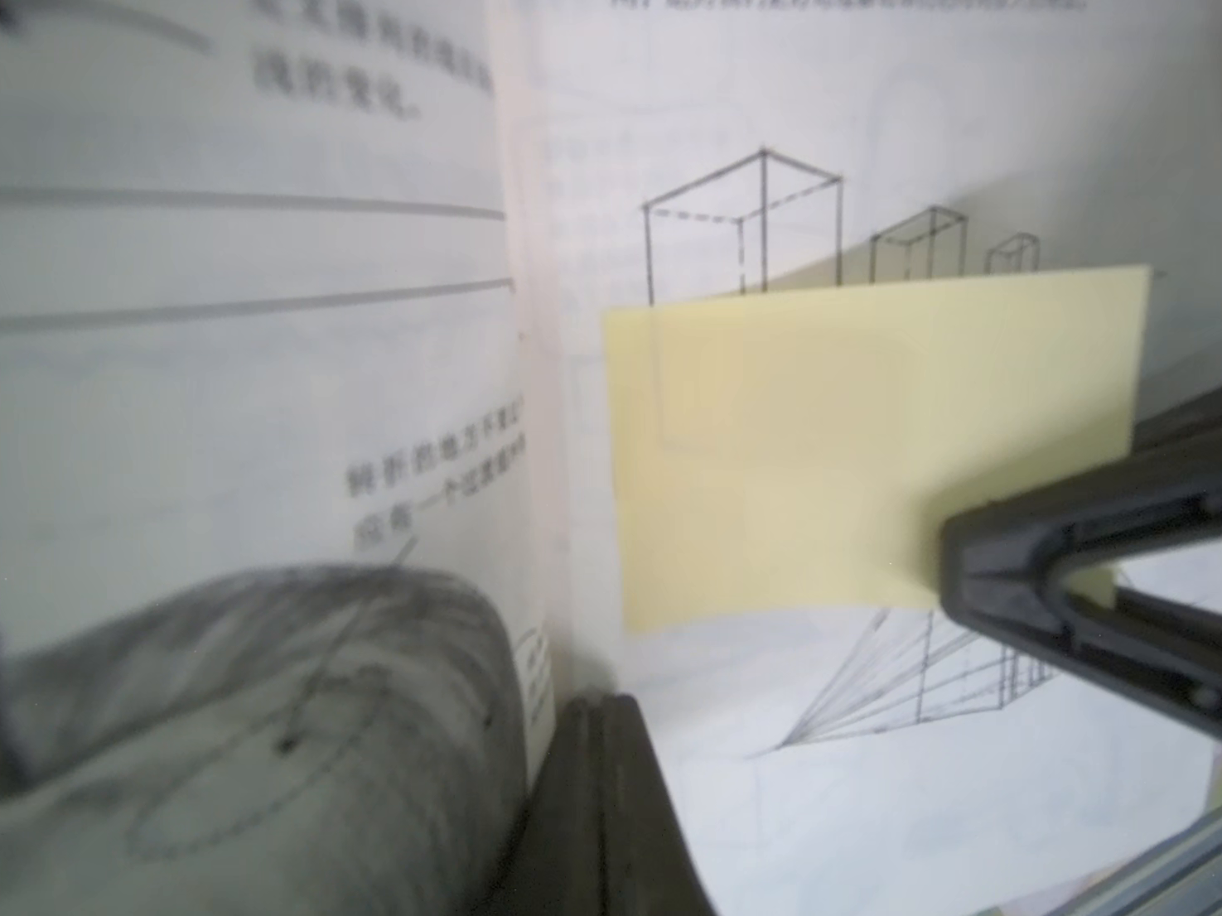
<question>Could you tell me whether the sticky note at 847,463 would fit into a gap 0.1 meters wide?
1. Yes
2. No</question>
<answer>1</answer>
